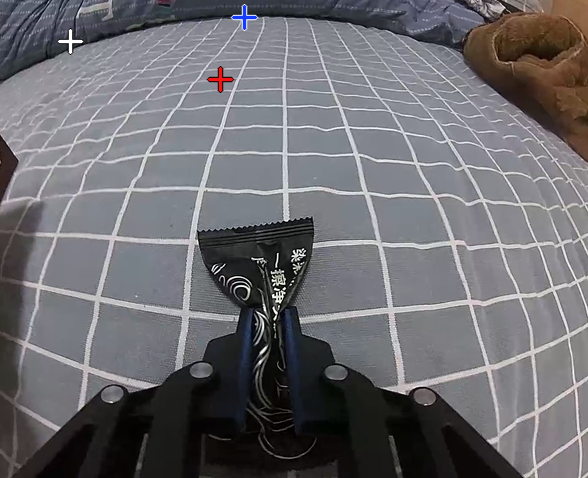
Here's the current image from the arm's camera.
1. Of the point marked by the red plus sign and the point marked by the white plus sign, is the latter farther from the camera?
Yes
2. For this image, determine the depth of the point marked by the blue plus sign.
The depth is 51.7 cm.
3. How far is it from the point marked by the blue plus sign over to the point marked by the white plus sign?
My estimate is 49.7 cm.
